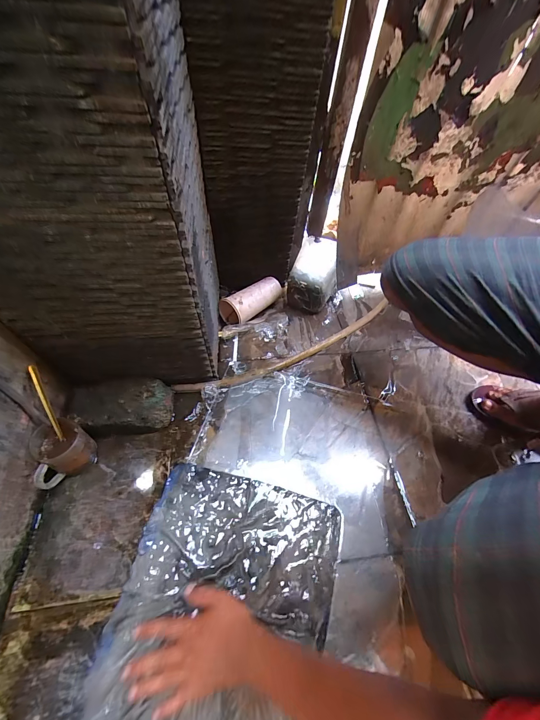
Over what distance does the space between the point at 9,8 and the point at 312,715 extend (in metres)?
0.565

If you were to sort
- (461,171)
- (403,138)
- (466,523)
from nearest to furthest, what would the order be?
(466,523), (403,138), (461,171)

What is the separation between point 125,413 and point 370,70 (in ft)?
2.296

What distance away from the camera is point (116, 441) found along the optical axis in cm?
55.1

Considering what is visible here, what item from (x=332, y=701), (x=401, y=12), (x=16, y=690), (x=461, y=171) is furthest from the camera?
(x=461, y=171)

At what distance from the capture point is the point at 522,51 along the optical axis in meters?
0.476

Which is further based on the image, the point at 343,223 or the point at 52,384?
the point at 343,223

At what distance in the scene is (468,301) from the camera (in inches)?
15.68

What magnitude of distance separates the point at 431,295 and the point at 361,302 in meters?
0.409

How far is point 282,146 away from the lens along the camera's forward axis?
53.0cm

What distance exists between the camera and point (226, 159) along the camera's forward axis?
53.8cm

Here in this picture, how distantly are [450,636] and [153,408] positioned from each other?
1.593ft

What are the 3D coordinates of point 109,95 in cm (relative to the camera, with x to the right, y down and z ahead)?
(-12.2, -20.2, 22.8)

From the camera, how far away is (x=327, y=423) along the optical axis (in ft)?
1.976

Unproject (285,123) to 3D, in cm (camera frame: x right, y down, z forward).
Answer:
(2.6, -39.6, 50.1)

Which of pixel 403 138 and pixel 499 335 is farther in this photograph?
pixel 403 138

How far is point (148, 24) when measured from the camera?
8.88 inches

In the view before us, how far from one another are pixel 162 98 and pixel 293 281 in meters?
0.492

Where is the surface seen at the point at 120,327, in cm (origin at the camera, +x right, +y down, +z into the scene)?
(-22.9, -5.0, 45.8)

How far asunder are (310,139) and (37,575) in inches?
32.02

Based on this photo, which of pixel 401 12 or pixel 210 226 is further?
pixel 210 226

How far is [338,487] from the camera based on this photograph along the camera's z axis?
529 mm

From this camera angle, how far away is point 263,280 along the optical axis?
2.496ft
